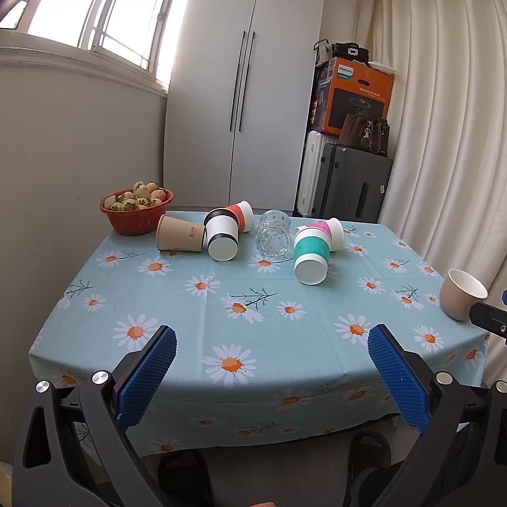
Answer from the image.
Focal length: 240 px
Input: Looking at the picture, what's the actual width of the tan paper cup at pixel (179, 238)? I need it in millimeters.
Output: 60 mm
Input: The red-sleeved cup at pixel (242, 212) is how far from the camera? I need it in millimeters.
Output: 510 mm
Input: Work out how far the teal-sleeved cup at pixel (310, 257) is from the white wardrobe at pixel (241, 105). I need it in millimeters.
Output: 1477 mm
